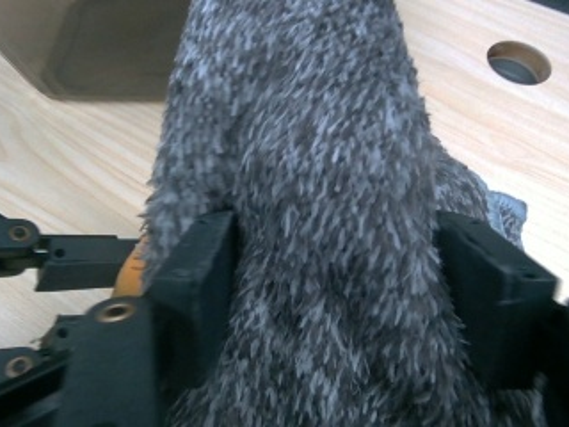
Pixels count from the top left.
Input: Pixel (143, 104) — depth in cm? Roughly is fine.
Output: 27 cm
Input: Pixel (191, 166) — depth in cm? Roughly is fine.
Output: 10 cm
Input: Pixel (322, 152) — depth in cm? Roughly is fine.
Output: 10 cm
